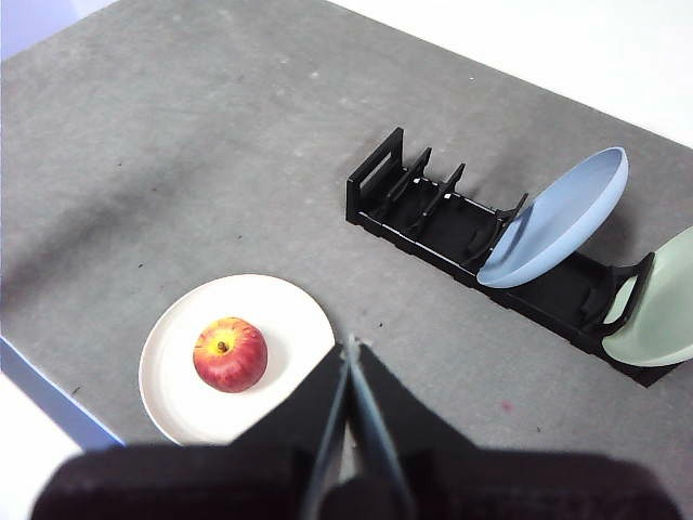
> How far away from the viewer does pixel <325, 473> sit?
Looks like 87 millimeters.
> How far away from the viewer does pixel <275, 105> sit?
Looks like 766 millimeters.
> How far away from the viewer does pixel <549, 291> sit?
Looks like 594 millimeters.
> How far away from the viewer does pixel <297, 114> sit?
Looks like 758 millimeters.
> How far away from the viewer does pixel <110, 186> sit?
Looks like 659 millimeters.
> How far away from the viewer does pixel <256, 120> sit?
Looks like 745 millimeters.
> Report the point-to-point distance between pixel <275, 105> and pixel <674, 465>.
Roughly 689 millimeters in a straight line.
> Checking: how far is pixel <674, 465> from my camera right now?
Its depth is about 491 millimeters.
